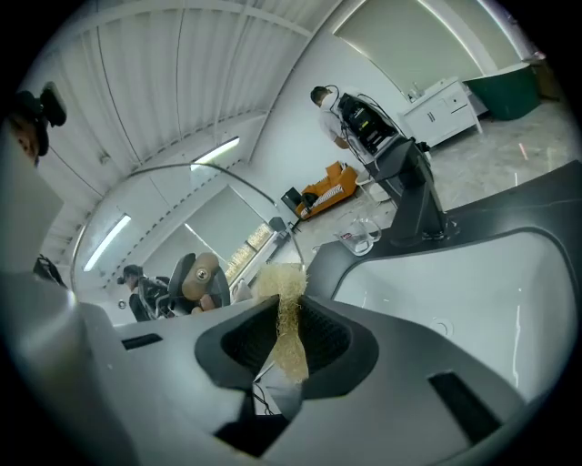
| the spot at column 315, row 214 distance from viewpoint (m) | 3.78 |
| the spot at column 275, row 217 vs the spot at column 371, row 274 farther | spot at column 275, row 217 |
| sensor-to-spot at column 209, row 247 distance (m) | 3.43 |
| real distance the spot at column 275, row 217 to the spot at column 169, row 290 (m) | 3.82 |
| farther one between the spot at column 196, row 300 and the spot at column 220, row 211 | spot at column 220, row 211 |
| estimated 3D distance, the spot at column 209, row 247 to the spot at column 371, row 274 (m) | 3.97 |
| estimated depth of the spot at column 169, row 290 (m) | 0.14 |
